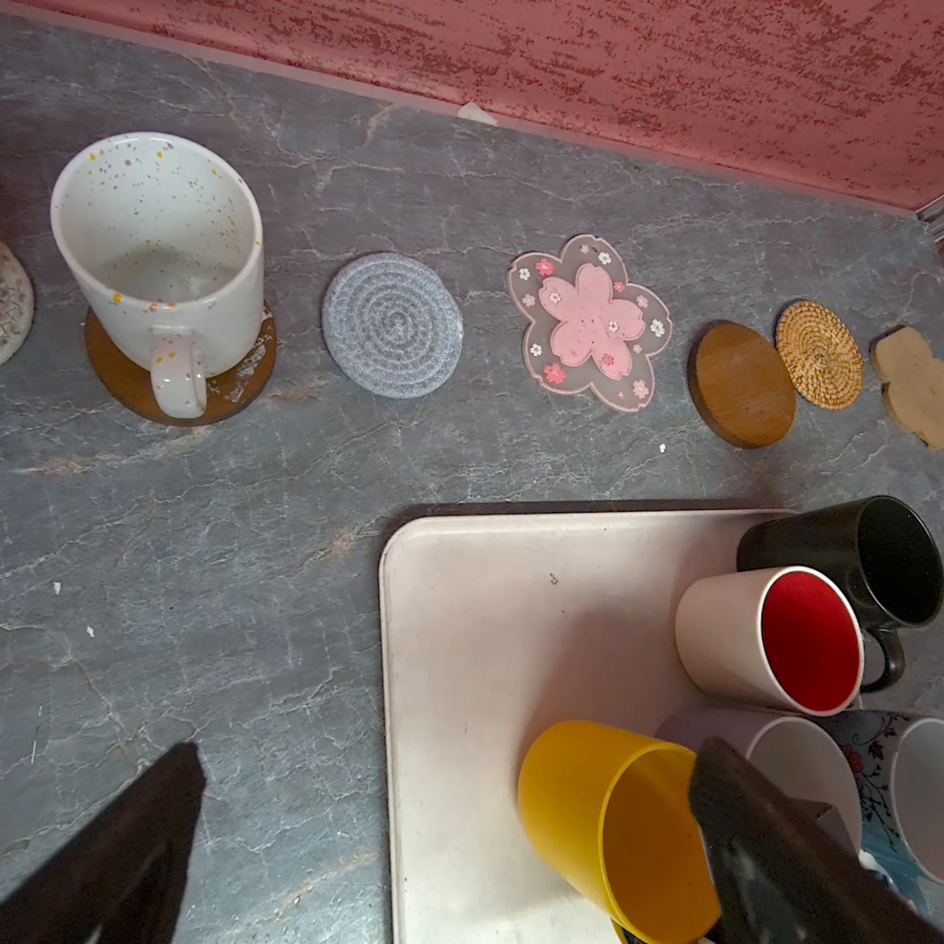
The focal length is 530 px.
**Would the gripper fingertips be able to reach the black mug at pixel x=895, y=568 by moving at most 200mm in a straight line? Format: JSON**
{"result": false}

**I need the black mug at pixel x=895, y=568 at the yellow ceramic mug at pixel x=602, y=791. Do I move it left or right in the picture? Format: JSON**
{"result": "left"}

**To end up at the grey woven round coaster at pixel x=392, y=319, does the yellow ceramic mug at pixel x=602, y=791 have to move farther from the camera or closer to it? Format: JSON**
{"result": "farther"}

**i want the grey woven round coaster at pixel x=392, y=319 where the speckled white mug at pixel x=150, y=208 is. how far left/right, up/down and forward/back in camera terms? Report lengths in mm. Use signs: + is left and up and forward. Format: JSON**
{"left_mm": 125, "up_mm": 34, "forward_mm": -94}

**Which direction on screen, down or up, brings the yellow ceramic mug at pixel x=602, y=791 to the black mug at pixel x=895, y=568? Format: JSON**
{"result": "up"}

